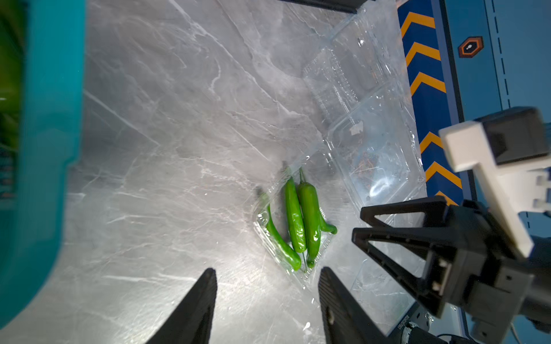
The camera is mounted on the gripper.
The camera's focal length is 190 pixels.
What's the extra depth of the spot at (183, 43) beyond the spot at (197, 322)? (Unit: meters) A rough figure will do. Reply in plain English.
Answer:
Looks like 0.14 m.
What's the extra depth of the empty open container at (372, 133) beyond the spot at (231, 269)? (Unit: meters) A rough figure will do. Reply in plain English.
Answer:
Looks like 0.18 m.
What's the extra depth of the spot at (360, 11) beyond the spot at (234, 230)? (Unit: meters) A rough figure will do. Reply in plain English.
Answer:
Looks like 0.19 m.
